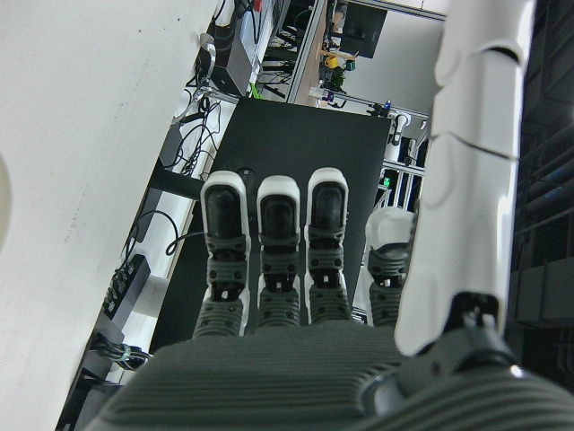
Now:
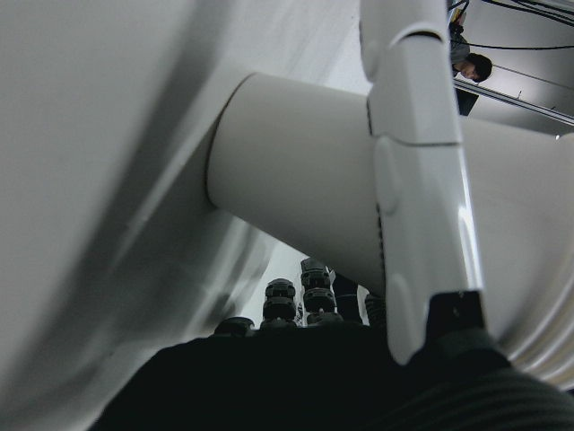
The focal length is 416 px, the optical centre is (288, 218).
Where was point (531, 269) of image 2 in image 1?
out of view
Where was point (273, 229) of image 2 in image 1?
out of view
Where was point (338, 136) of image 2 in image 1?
out of view
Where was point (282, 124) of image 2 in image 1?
out of view
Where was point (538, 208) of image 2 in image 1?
out of view
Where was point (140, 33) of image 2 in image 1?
out of view
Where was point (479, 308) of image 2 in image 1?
on the gripper
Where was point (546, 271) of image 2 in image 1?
out of view
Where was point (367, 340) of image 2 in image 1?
on the gripper
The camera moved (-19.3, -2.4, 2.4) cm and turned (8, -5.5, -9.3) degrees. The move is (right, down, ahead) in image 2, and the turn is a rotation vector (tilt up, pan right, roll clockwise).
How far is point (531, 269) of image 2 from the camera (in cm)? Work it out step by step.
Same point in image 1: out of view, so can't triangulate
Depth ≈ 8.8 cm
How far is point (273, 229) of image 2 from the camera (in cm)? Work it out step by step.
Same point in image 1: out of view, so can't triangulate
Depth ≈ 12.1 cm
